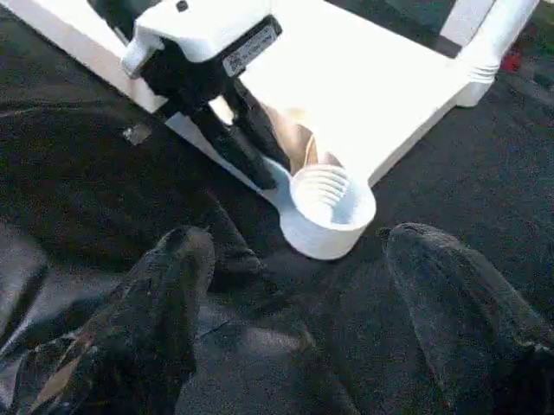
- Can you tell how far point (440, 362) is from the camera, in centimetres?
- Close to 7.6cm.
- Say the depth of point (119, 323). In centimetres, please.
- About 5.6cm.
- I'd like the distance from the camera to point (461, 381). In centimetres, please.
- Close to 6.9cm.
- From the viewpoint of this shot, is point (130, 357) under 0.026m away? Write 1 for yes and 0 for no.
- 0
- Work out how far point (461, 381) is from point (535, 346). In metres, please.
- Estimated: 0.019m.
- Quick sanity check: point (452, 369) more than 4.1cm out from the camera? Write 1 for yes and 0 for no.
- 1
